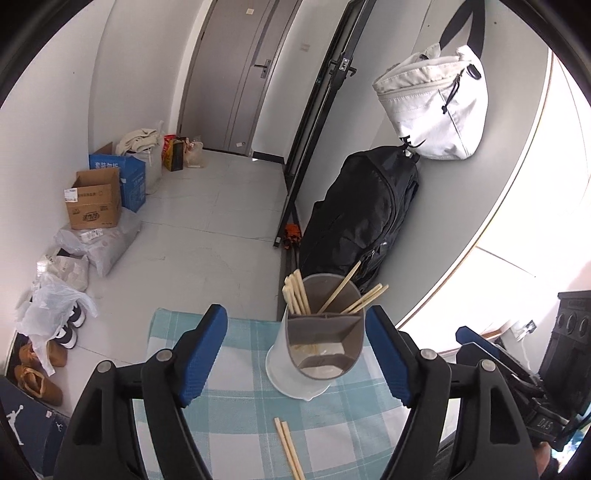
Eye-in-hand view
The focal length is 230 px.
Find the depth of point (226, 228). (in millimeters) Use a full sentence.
Looking through the camera, point (226, 228) is about 1244 mm away.
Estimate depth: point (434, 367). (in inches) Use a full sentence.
Point (434, 367) lies at roughly 2.4 in from the camera.
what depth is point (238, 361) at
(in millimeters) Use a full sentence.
Measured from the camera, point (238, 361) is 326 mm away.
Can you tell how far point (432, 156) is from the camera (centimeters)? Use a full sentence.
The depth of point (432, 156) is 39.3 cm.
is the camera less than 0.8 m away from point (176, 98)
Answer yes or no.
No
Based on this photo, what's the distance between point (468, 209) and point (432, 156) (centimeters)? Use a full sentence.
Measured point to point, point (468, 209) and point (432, 156) are 13.9 cm apart.
